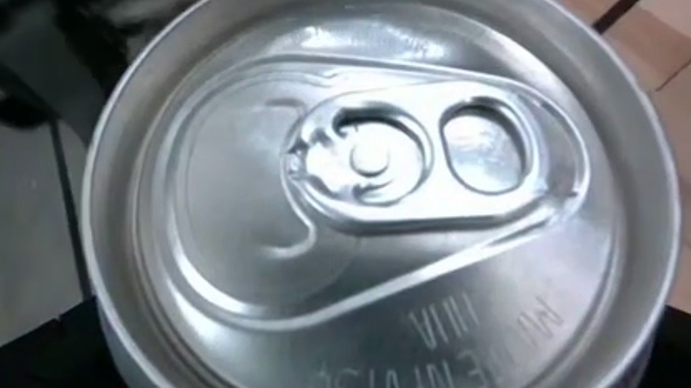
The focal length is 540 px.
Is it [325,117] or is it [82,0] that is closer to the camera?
[325,117]

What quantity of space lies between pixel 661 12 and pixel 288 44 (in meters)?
0.596

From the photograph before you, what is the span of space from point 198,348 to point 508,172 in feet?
0.137

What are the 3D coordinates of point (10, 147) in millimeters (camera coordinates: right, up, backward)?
(-2252, 313, -3453)

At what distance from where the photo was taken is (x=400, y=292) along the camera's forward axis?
6.2 cm

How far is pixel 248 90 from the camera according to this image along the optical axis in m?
0.071

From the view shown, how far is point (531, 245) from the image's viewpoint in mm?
63

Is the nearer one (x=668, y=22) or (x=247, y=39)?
(x=247, y=39)

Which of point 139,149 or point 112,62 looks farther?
point 112,62

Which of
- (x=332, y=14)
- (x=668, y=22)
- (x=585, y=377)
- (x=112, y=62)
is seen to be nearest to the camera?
(x=585, y=377)

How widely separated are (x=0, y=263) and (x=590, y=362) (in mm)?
3488

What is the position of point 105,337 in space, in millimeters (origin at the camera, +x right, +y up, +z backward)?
(-30, -18, -66)

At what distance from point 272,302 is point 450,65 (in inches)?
1.51

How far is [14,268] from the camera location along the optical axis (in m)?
2.780

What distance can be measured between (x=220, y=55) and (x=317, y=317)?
3.9 centimetres

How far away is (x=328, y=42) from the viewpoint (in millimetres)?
75

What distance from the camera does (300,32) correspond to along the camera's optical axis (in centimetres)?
7.7

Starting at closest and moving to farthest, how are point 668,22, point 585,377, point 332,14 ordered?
point 585,377, point 332,14, point 668,22

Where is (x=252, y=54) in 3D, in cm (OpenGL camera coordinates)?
(-1.3, 2.0, -7.5)

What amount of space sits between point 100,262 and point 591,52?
68 mm

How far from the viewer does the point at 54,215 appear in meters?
2.713

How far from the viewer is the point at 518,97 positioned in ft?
0.228

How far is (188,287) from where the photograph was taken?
2.50 inches
